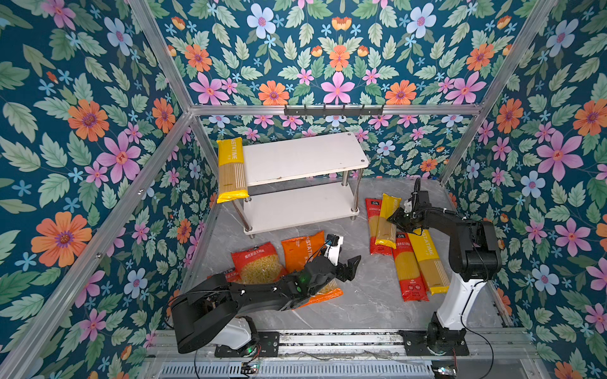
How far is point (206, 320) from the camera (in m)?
0.429
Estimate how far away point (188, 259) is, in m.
0.987
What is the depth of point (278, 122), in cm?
101.5
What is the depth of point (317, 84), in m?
0.883
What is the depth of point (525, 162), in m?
0.776
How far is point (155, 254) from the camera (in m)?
0.798
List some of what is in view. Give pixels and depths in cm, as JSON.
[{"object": "aluminium front rail", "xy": [366, 343], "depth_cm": 76.7}, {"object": "black hook rail", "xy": [305, 111], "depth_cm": 93.3}, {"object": "white two-tier shelf", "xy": [316, 178], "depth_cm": 126.7}]
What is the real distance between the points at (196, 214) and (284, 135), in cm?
53.8
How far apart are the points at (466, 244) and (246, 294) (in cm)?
51.6
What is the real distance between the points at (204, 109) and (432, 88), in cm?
91.2
